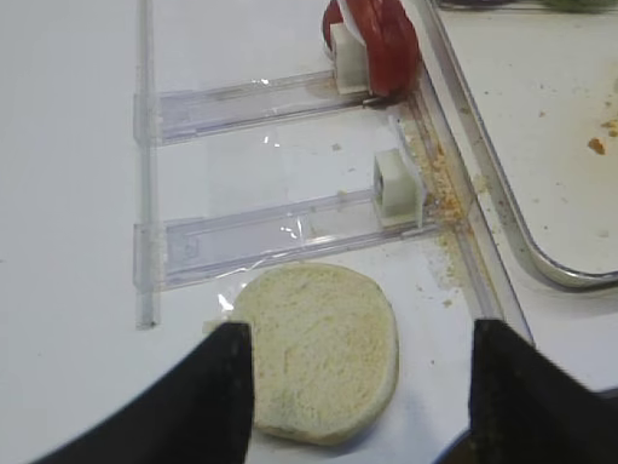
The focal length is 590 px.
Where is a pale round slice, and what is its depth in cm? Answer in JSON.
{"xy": [321, 319], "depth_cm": 28.3}
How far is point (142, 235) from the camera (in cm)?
33.2
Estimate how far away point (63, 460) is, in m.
0.070
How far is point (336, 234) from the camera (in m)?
0.327
